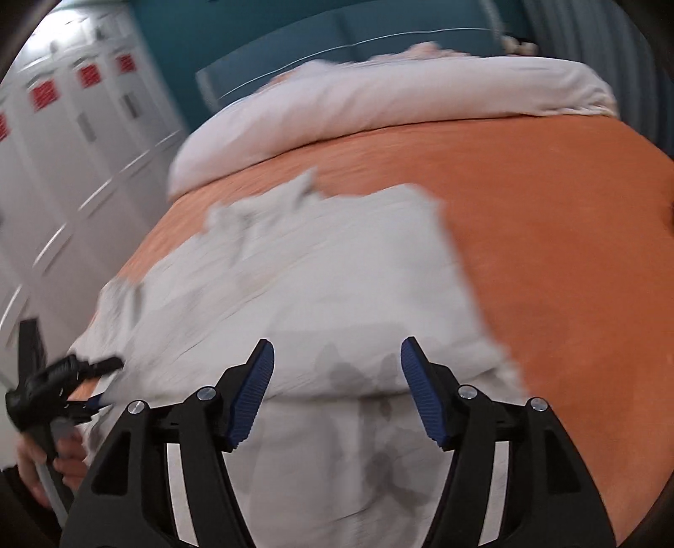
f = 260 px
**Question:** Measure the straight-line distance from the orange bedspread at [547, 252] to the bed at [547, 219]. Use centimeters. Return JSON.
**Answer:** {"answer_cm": 6.0}

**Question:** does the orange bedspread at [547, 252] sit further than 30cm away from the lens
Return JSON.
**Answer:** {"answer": false}

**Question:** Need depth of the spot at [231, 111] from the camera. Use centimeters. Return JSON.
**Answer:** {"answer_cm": 68.7}

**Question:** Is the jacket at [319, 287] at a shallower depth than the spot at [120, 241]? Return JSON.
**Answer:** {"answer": true}

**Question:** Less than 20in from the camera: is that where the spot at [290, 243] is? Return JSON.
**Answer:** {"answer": true}

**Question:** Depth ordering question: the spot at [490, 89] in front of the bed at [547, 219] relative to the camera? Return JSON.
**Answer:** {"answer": false}

